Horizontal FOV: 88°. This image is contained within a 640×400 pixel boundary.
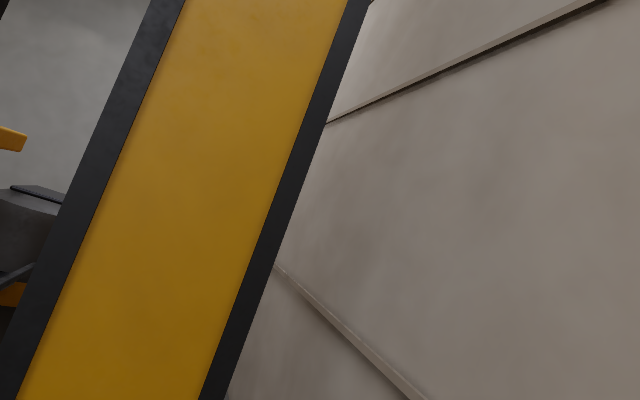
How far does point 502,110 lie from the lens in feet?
3.547

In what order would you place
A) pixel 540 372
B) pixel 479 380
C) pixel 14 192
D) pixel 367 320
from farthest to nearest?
pixel 14 192 > pixel 367 320 > pixel 479 380 > pixel 540 372

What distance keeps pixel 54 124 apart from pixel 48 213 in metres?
3.281

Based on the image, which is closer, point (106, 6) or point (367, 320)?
point (367, 320)

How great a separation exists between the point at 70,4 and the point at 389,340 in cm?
566.9

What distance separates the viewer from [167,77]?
0.773 metres

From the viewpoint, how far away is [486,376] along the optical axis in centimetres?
81.8

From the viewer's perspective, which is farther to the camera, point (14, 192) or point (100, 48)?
point (100, 48)

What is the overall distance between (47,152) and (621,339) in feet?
18.493

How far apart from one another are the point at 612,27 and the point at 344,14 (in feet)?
2.239

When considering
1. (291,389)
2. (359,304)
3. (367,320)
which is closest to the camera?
(367,320)

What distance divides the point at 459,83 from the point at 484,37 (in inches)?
7.40

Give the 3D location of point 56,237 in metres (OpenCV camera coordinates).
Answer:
(-0.550, 0.078, 0.700)

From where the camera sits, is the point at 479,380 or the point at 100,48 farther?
the point at 100,48

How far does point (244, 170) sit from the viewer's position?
0.845 meters

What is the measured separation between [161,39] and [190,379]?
31.63 inches

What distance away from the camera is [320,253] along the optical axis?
192.7 centimetres

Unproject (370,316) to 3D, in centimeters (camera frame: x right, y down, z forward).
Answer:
(19.7, 45.4, 130.8)

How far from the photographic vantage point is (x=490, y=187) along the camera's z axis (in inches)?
39.89

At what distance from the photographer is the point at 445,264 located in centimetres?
106.2

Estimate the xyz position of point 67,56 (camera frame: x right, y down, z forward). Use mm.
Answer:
(-3322, -1888, 4410)

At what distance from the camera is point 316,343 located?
1602 mm

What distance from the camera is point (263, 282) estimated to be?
2.835 feet
